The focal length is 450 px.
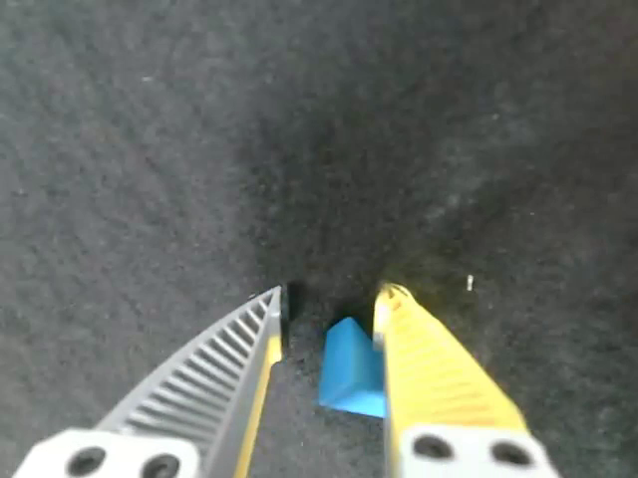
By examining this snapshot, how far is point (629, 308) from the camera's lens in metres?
0.10

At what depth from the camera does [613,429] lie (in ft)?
0.38

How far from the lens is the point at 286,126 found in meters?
0.10

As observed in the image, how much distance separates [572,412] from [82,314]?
0.439ft

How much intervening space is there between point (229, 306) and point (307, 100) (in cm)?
5.6

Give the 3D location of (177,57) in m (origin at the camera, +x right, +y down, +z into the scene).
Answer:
(-0.029, -0.039, 0.101)

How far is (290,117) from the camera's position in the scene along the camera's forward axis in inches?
4.00

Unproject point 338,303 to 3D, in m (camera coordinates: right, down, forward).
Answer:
(0.008, 0.018, 0.115)

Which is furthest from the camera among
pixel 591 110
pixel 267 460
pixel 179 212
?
pixel 267 460

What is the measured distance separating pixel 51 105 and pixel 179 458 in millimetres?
87

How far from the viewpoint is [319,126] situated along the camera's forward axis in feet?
0.33

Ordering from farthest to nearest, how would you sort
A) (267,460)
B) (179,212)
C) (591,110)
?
(267,460), (179,212), (591,110)

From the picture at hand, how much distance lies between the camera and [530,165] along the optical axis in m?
0.10

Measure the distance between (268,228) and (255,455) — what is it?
0.234 ft

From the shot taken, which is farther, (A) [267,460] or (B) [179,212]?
(A) [267,460]

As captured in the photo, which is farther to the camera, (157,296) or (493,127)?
(157,296)

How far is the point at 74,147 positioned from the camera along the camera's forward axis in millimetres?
112

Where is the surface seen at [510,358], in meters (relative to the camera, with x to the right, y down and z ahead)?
(0.051, 0.031, 0.114)

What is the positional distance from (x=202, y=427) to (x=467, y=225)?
7.0 cm

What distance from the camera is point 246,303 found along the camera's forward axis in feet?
0.39

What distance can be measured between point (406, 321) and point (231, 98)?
6.6 centimetres

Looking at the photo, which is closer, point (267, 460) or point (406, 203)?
point (406, 203)

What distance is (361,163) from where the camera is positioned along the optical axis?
0.337 ft
